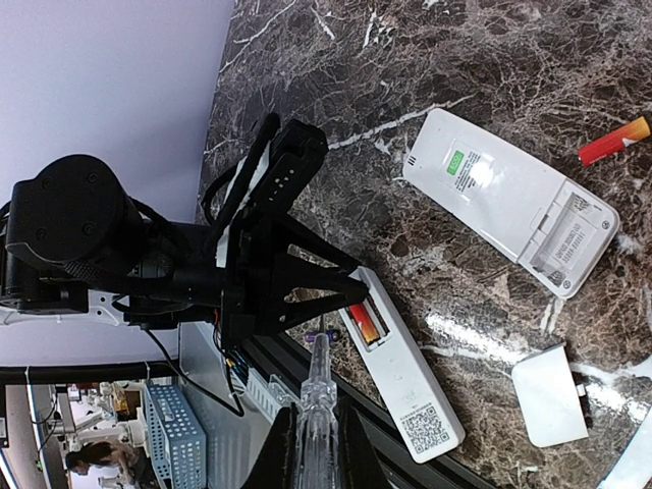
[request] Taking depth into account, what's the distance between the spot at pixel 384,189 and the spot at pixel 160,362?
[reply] 66.8 cm
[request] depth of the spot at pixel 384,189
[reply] 26.7 cm
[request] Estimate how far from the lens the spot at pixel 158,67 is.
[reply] 57.5 cm
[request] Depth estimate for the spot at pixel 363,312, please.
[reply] 25.2 cm
